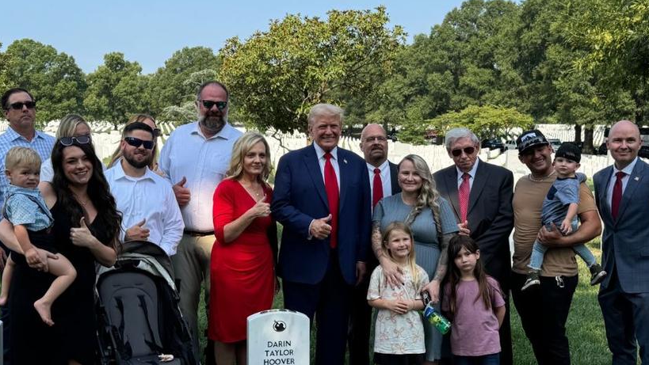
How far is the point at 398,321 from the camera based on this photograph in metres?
5.18

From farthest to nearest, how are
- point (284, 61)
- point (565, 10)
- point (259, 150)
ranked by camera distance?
point (565, 10) > point (284, 61) > point (259, 150)

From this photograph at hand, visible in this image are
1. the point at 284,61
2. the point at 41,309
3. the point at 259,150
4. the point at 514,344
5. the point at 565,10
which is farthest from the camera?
the point at 565,10

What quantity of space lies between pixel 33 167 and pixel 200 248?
1936 millimetres

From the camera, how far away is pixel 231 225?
5.19 meters

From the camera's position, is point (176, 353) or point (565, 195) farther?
point (565, 195)

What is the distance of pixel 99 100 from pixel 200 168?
66.8m

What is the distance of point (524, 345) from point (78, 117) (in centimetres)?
483

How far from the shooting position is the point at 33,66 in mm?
71808

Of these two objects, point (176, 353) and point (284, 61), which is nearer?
point (176, 353)

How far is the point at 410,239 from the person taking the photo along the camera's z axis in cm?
522

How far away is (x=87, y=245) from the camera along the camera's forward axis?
13.7ft

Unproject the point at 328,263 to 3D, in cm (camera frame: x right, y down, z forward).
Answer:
(3, 59, 553)

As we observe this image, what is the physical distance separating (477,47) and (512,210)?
66.4 meters

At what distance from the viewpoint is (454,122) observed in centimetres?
5184

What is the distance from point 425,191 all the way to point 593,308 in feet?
16.6

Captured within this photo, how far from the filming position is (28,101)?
18.9 ft

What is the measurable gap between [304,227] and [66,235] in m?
1.70

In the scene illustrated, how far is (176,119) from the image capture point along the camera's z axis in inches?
2853

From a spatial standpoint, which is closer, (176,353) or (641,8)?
(176,353)

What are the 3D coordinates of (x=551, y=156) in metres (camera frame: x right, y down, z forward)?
(1.74, -0.20, 5.91)

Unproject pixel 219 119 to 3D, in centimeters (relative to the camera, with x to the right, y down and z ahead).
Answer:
(-80, -48, 578)

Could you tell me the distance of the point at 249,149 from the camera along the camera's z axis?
5.21 m
